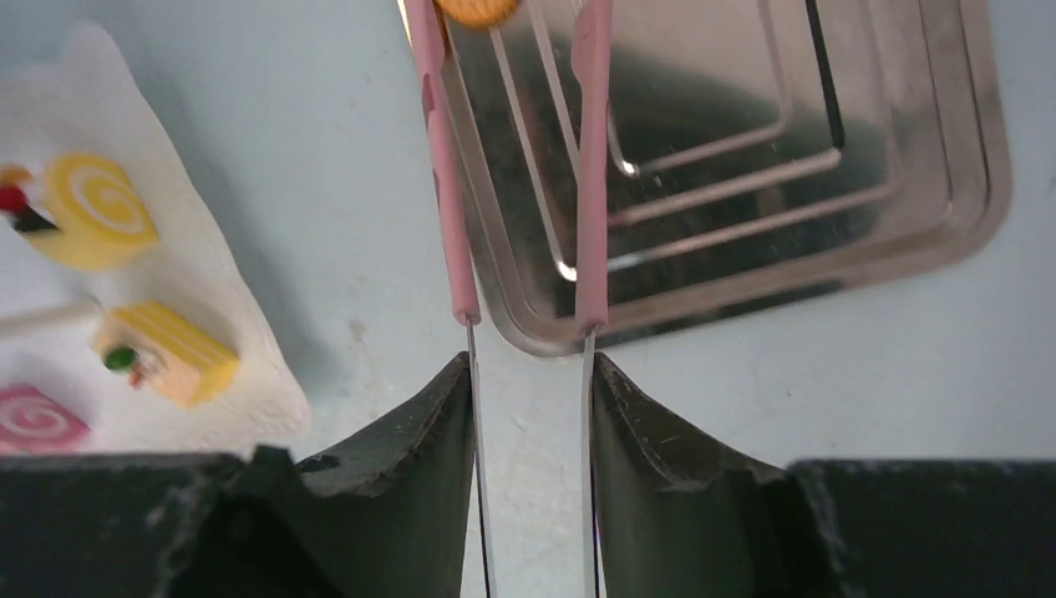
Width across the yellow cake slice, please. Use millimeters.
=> 43
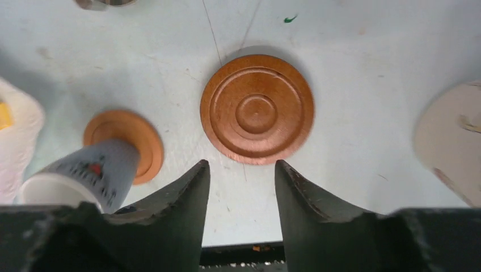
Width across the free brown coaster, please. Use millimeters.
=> 109
